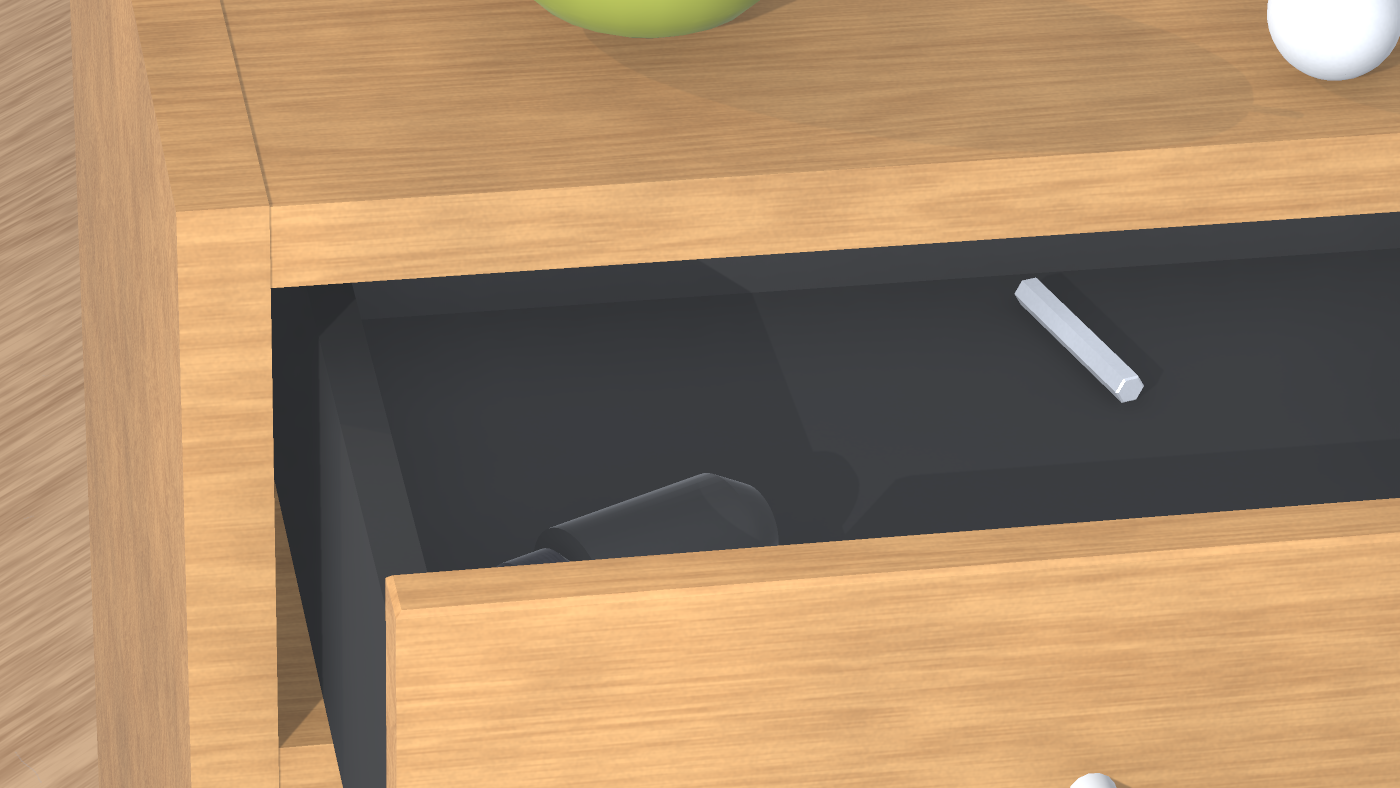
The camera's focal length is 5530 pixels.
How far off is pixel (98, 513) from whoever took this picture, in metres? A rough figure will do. Around 1.19 m
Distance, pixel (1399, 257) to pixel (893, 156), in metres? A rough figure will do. Around 0.22 m
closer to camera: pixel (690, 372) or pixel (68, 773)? Pixel (690, 372)
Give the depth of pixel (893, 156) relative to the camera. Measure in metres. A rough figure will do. Around 0.94 m
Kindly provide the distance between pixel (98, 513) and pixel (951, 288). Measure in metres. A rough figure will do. Around 0.20 m
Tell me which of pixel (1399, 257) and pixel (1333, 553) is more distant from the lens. Pixel (1399, 257)
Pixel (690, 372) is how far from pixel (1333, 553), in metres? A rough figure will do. Around 0.24 m
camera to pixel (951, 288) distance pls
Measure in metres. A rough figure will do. Around 1.11 m
